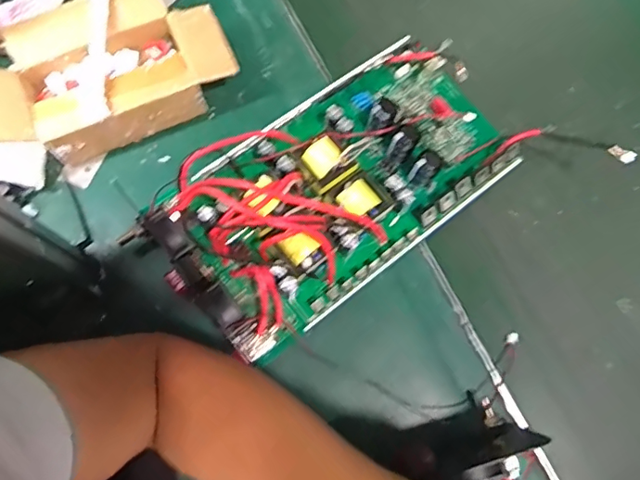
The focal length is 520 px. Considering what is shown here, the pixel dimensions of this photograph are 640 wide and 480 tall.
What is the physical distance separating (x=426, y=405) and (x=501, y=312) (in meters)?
0.12

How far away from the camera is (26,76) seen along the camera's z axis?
0.48 metres

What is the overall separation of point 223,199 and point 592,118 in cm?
41.4

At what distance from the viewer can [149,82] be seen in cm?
47.6

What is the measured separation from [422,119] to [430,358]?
24.0 centimetres

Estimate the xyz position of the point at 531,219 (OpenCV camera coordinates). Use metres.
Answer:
(0.216, -0.021, 0.526)

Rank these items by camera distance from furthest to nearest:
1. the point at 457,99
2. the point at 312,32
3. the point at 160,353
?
the point at 312,32
the point at 457,99
the point at 160,353

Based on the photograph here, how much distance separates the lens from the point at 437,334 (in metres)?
0.48

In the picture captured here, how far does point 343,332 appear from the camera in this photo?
18.46 inches

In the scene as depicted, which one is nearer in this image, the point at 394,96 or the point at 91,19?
the point at 91,19

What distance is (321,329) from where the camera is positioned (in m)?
0.47

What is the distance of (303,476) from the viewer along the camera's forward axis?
0.29 meters

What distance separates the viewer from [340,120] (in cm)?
49.2

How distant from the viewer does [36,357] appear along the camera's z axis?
0.32m

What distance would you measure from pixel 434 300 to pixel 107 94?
352mm

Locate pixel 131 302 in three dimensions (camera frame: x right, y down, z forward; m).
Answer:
(-0.174, 0.058, 0.477)

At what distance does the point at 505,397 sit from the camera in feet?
1.53

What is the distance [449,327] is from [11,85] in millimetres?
453

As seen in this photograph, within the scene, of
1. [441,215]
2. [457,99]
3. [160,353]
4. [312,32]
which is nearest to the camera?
[160,353]

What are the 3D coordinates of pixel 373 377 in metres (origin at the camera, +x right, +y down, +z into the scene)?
(0.048, 0.123, 0.462)

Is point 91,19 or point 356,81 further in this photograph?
point 356,81

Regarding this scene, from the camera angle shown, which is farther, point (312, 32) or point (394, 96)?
point (312, 32)

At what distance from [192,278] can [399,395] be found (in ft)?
0.69
